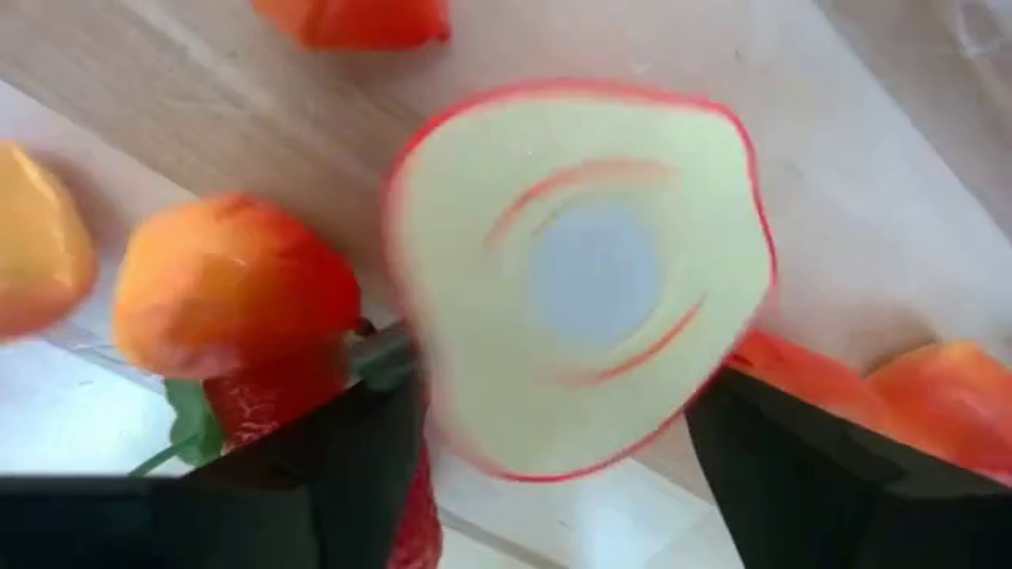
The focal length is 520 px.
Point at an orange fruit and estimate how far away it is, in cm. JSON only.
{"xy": [237, 290], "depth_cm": 7.9}
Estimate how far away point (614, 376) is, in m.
0.08
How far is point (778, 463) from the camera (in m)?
0.07
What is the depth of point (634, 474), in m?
0.12
